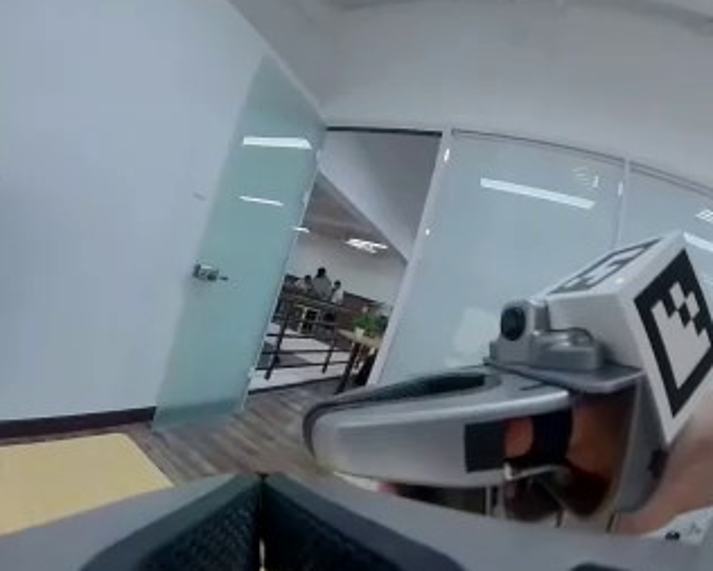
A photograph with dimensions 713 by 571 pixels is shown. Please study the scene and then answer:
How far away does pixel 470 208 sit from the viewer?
2071mm

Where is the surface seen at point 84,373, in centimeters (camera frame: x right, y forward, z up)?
(-125.1, 121.9, -41.6)

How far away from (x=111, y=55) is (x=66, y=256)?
0.89m

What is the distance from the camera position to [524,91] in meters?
2.05

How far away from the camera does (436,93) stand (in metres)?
2.24

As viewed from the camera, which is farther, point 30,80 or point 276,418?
point 276,418

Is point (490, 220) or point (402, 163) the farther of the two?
point (402, 163)

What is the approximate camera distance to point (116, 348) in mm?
1359

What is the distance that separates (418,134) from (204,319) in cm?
185.7

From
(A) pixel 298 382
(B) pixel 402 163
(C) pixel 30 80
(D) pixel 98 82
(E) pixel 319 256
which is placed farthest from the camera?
(E) pixel 319 256

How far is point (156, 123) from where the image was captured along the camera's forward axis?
1307 millimetres

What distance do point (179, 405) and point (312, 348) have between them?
2.55m

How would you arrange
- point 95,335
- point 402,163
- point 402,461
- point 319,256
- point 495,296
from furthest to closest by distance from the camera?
point 319,256 > point 402,163 > point 495,296 > point 95,335 > point 402,461

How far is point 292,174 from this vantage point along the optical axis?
228.8 cm

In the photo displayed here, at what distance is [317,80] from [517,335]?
290.7 centimetres

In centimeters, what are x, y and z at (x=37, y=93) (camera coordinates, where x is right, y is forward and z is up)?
(-109.8, 80.0, 75.9)

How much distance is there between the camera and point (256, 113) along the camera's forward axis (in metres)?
1.86

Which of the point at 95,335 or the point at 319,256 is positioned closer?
the point at 95,335

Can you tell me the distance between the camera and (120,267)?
130.6 cm

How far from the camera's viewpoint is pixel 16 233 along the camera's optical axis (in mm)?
849

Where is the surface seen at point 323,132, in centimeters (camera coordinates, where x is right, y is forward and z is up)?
(-20.4, 249.3, 116.1)

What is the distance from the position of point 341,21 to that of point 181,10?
1.70 m

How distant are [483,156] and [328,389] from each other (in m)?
2.96
